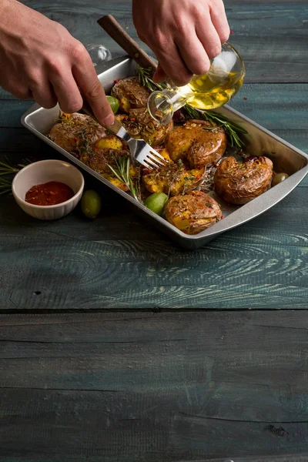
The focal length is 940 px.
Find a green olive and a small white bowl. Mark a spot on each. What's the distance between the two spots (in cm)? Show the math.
Green olive: pixel (91, 203), depth ≈ 102.4 cm
Small white bowl: pixel (44, 177), depth ≈ 104.7 cm
Difference across the image ≈ 6.2 cm
Depth difference = 104.7 − 102.4 = 2.3 cm
Straight-line distance = √(difference across the image² + depth difference²) = √(6.2² + 2.3²) = 6.6 cm
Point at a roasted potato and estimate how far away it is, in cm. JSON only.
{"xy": [196, 143], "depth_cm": 105.9}
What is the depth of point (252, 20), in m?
1.304
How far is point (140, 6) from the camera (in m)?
0.941
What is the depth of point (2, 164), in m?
1.077
